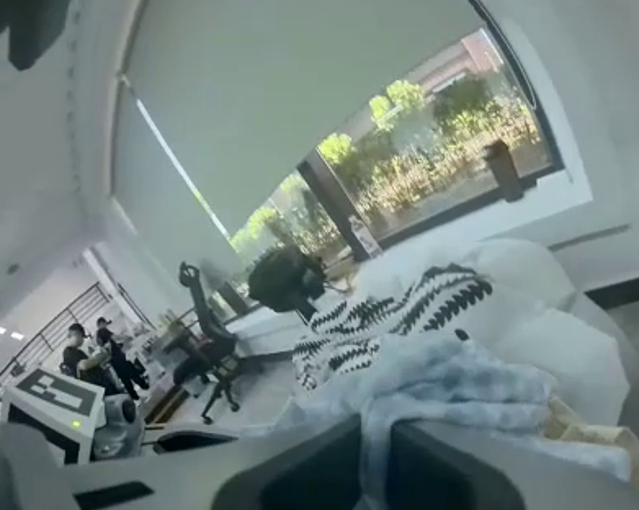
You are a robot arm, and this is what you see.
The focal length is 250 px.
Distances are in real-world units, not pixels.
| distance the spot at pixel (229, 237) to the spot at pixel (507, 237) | 162.9 cm |
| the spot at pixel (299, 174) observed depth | 119.4 cm |
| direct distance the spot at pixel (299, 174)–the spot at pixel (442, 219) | 67.9 cm |
